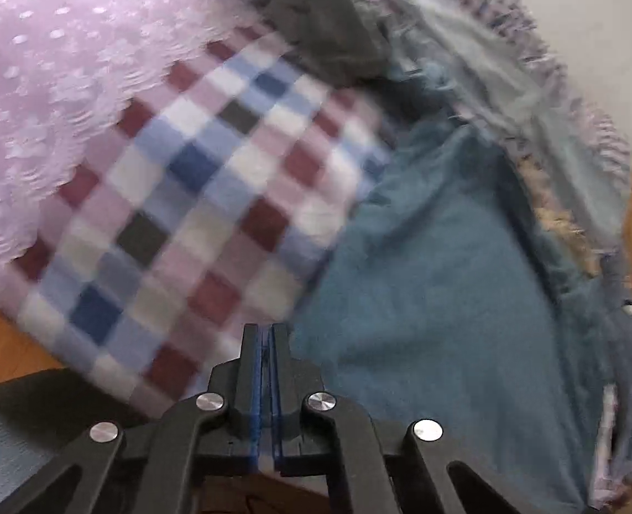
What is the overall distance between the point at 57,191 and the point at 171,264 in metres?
0.076

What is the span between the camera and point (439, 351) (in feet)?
0.711

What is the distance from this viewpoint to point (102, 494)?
4.3 cm

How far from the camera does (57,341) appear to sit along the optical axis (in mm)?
134

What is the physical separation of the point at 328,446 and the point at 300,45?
0.295 metres

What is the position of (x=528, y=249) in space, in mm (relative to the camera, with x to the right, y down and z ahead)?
(262, -6, 357)

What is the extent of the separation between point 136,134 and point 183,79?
5.4 centimetres

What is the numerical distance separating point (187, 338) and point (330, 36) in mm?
261

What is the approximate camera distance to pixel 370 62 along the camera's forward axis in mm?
266

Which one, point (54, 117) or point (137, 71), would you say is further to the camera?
point (137, 71)

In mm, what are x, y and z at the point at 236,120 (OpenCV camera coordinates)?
(-47, -84, 193)

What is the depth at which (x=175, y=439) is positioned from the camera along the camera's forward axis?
6.1 centimetres

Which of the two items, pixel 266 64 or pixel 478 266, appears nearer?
pixel 266 64

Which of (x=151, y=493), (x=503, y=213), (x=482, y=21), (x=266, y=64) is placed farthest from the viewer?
(x=482, y=21)

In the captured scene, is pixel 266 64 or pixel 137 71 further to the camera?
pixel 266 64

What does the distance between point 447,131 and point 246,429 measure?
320 millimetres

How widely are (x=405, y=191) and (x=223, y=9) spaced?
0.739 feet

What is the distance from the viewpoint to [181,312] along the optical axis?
0.530 feet

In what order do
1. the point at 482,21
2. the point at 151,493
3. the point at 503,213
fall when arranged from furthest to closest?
the point at 482,21 > the point at 503,213 > the point at 151,493

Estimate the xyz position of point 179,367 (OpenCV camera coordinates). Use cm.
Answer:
(-6.8, 5.8, 15.8)

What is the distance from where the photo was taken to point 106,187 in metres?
0.151

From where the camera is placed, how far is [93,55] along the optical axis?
15.3cm

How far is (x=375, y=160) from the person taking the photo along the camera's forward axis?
0.251 m
